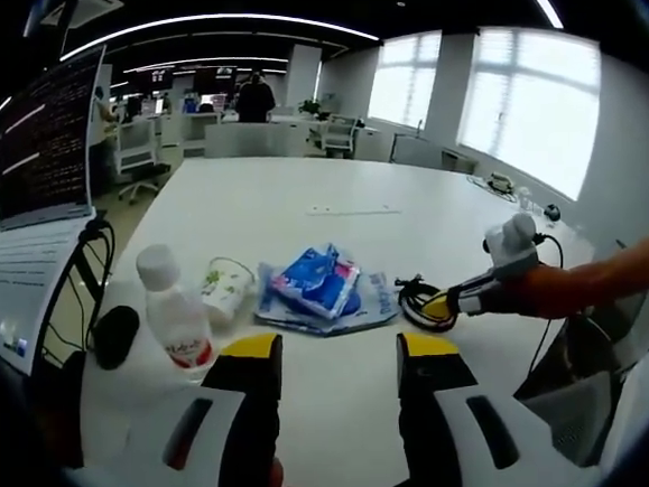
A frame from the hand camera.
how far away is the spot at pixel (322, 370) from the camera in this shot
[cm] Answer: That's 26.1 cm.
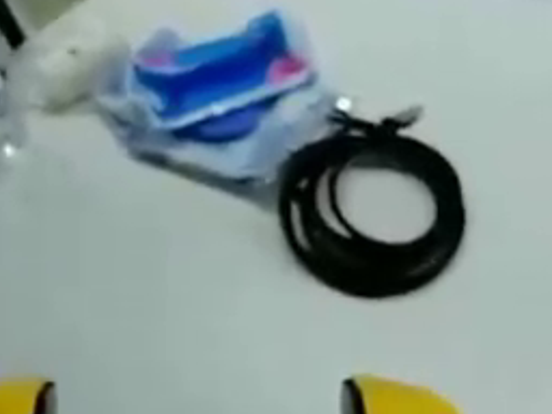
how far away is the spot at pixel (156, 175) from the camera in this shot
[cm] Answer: That's 31.3 cm.
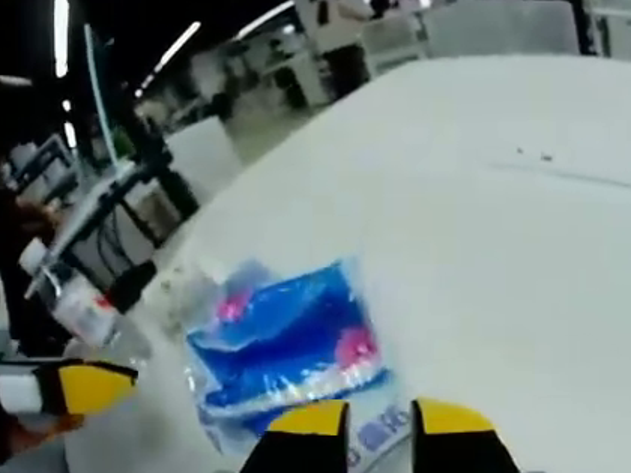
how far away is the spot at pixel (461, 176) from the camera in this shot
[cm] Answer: That's 29.5 cm.
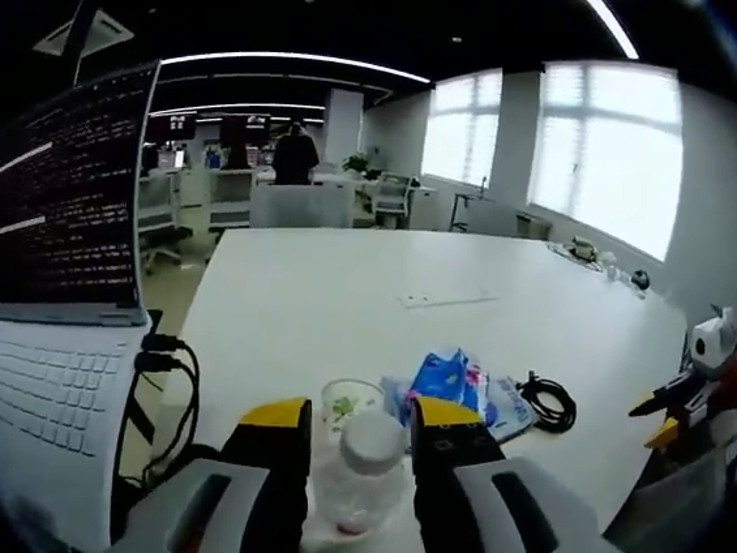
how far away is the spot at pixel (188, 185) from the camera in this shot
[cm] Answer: That's 414.8 cm.
